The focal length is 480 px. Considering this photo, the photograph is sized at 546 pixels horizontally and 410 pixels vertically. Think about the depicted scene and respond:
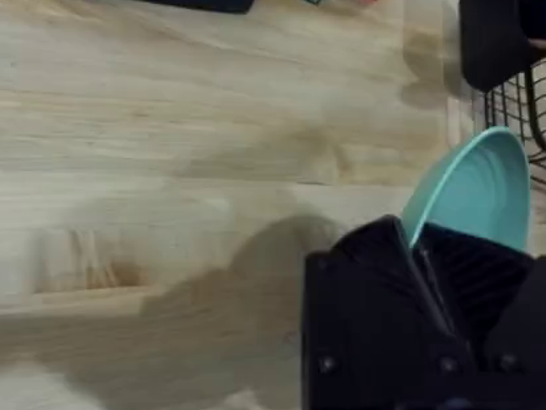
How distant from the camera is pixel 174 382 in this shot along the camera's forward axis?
1.237 feet

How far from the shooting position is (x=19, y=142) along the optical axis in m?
0.375

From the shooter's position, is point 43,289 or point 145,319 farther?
point 145,319

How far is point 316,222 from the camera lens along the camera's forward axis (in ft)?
1.566

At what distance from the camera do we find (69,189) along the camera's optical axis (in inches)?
15.03

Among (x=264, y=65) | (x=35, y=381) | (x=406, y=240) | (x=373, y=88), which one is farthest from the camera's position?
(x=373, y=88)

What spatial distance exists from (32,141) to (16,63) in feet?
0.220

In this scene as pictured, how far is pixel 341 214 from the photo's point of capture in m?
0.494

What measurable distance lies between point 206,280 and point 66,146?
15.4 cm

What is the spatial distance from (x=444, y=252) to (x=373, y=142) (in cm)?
38.6

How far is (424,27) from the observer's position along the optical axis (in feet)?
2.115

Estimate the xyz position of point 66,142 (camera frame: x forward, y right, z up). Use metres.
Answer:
(0.391, -0.163, 0.049)

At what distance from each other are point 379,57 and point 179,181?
0.311 metres

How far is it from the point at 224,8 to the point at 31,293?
32.3 cm

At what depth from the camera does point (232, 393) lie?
395 millimetres

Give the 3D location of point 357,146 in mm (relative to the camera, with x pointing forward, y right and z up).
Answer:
(529, 93, 64)

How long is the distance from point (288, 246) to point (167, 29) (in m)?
0.234

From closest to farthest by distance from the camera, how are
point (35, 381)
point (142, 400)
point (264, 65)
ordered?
point (35, 381), point (142, 400), point (264, 65)

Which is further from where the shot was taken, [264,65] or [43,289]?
[264,65]

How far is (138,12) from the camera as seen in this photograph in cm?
45.4

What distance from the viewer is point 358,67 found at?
56.6 cm

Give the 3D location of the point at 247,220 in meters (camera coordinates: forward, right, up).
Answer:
(0.443, -0.023, -0.015)

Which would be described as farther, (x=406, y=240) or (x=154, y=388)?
(x=154, y=388)
